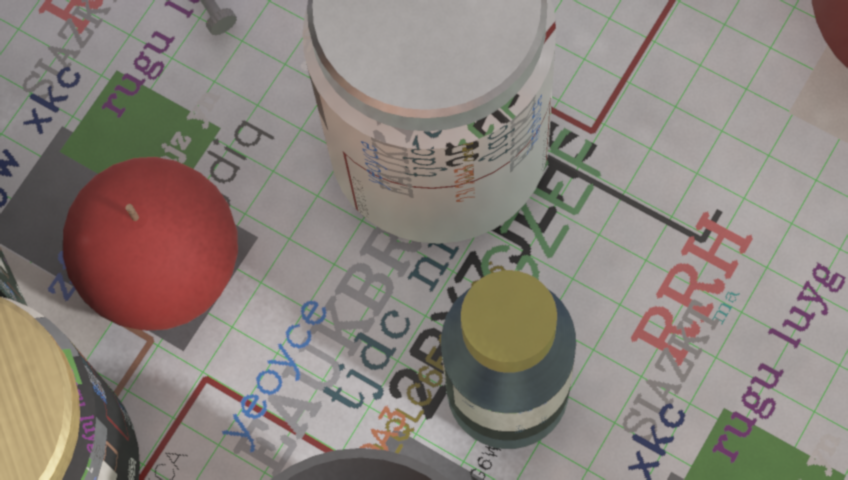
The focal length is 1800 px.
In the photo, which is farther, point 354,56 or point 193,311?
point 193,311

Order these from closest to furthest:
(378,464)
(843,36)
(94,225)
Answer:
(378,464) < (94,225) < (843,36)

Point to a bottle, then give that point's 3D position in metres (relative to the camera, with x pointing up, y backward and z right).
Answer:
(508, 359), at (-0.037, -0.558, 0.026)

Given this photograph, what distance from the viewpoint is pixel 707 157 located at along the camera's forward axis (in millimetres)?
678

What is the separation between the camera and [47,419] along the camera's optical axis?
55.3 centimetres

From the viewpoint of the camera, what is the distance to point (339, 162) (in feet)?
2.08

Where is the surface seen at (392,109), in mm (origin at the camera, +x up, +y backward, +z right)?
(41, -559, -10)

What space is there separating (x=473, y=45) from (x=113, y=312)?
0.16 metres

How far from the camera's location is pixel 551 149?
68.1cm

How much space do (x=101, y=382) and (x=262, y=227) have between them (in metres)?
0.10

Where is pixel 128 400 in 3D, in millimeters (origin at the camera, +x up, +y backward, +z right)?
(-59, -657, -108)

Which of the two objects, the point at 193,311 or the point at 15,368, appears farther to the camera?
the point at 193,311

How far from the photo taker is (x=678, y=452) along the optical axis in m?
0.64

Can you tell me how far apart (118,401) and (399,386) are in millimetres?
101

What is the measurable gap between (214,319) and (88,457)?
0.11 meters

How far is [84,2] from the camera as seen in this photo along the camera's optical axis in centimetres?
70.9

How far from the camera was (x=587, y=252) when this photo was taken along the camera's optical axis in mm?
668

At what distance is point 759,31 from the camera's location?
2.275ft
